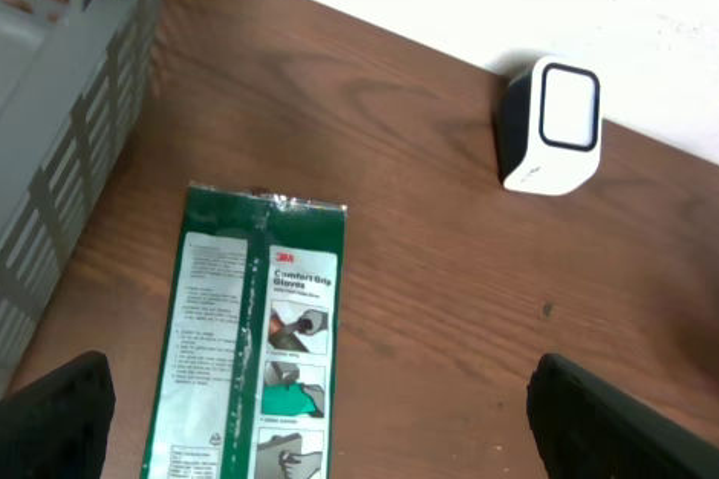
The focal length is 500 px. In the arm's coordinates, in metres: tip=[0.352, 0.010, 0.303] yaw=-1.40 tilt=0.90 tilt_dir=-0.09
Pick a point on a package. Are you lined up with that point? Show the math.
Package: at (240, 420)
Where the gripper would land if lowered straight down: (184, 406)
Error right in the image ~ 0.043 m
Error up in the image ~ -0.008 m
Image right, in the arm's axes = (cos(yaw), sin(yaw)) = (cos(-1.40), sin(-1.40)) = (0.170, -0.985)
Image up, in the arm's axes = (-sin(yaw), cos(yaw)) = (0.985, 0.170)
Move = error right * image right + error up * image up = 0.043 * (0.170, -0.985) + (-0.008) * (0.985, 0.170) = (-0.001, -0.044) m
Goal = tip + move = (0.352, 0.010) + (-0.001, -0.044) = (0.351, -0.034) m
Distance to move = sqrt((-0.001)**2 + (-0.044)**2) = 0.044 m
Lined up (within 0.02 m)? 0.044 >= 0.02, so no
